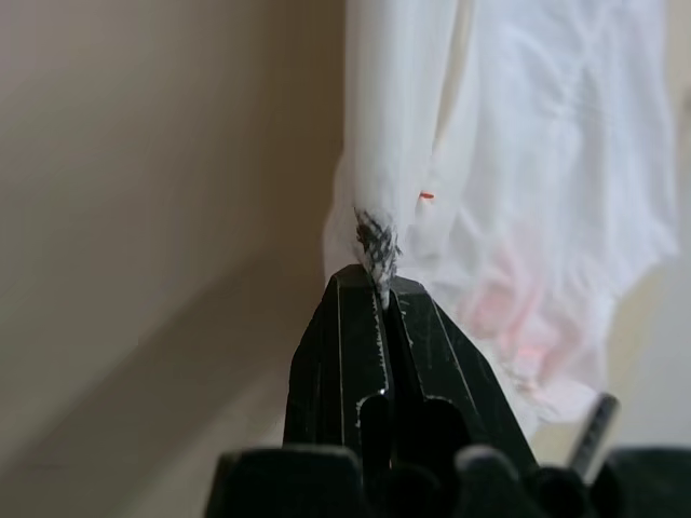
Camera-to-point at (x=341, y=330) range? 6.7 cm
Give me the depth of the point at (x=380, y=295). 7.4 cm
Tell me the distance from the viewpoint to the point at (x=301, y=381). 6.3 cm
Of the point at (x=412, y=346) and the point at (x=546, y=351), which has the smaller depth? the point at (x=412, y=346)
